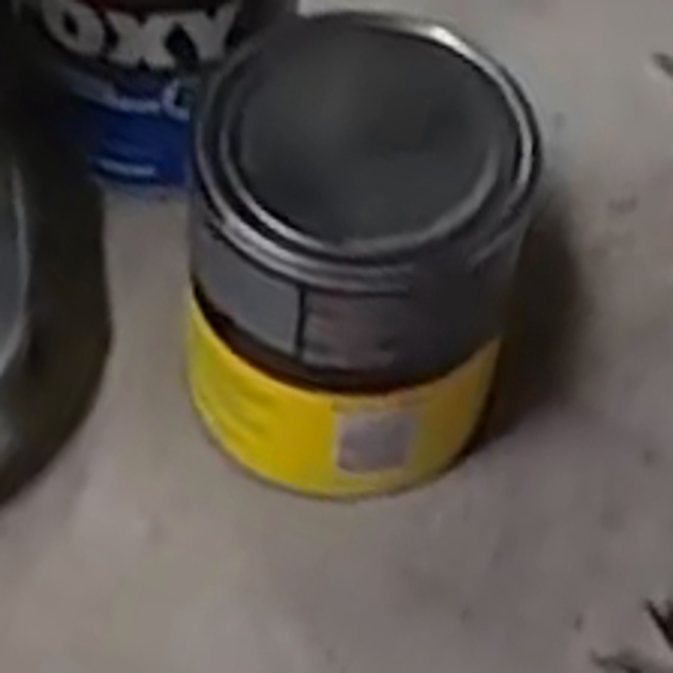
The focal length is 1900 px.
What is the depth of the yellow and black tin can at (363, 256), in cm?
61.7
